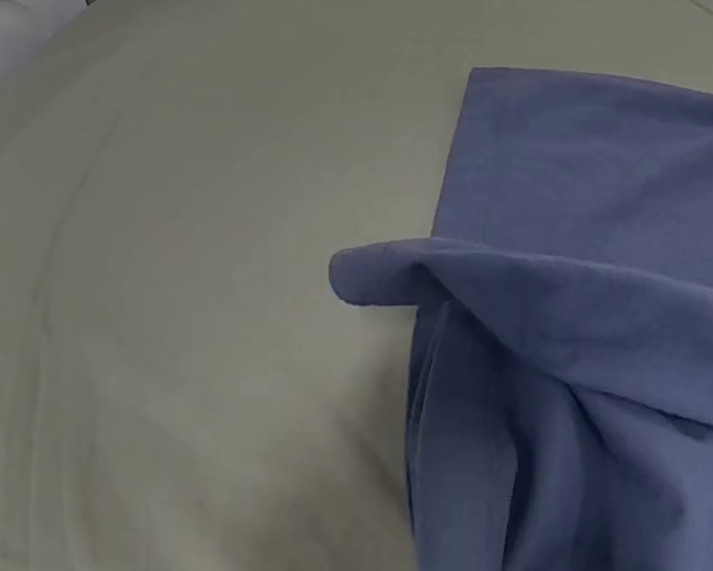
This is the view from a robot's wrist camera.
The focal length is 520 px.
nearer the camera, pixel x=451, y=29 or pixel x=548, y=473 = Pixel x=548, y=473.
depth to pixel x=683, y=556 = 97 millimeters.
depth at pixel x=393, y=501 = 131 millimeters.
